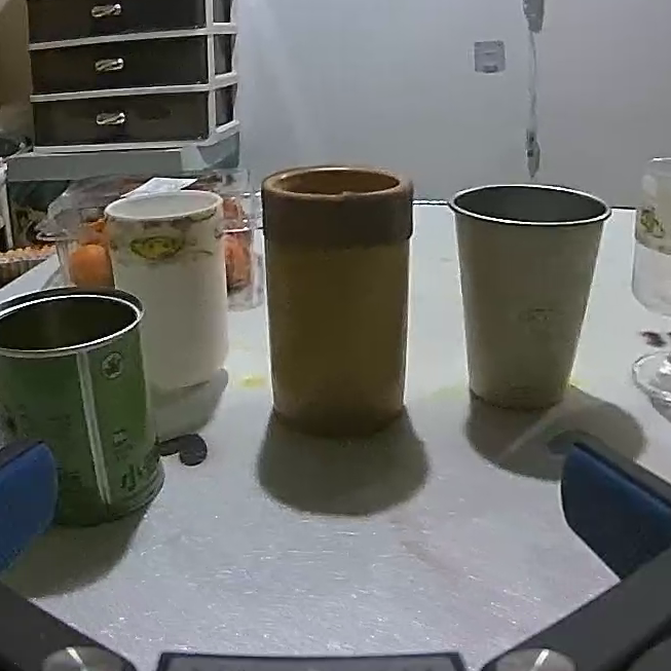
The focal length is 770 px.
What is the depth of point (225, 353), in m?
0.434
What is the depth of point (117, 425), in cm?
30.0
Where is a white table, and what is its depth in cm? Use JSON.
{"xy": [311, 555], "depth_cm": 28.4}
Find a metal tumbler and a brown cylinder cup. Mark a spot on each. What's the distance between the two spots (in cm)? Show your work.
Metal tumbler: at (527, 293), depth ≈ 35.8 cm
Brown cylinder cup: at (337, 298), depth ≈ 35.0 cm
Offset in the image plane ≈ 9.2 cm
Depth offset = 35.8 - 35.0 = 0.8 cm
Distance = √(offset in the image plane² + depth offset²) = √(9.2² + 0.8²) = 9.2 cm
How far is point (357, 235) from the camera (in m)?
0.340
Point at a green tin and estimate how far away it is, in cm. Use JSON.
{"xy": [70, 406], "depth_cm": 28.6}
